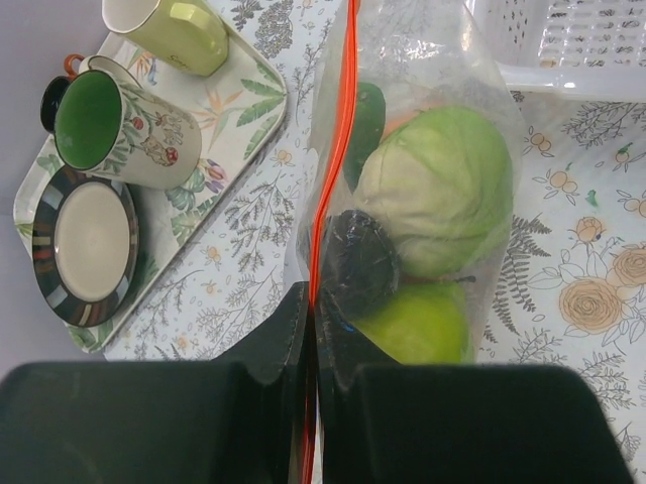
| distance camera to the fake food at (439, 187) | 20.0cm |
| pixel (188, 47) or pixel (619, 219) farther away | pixel (188, 47) |
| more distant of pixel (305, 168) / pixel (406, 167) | pixel (305, 168) |
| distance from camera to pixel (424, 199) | 19.8cm |
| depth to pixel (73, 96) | 40.2cm |
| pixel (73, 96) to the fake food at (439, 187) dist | 39.1cm |
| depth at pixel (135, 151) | 38.8cm |
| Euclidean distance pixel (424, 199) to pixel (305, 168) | 22.3cm |
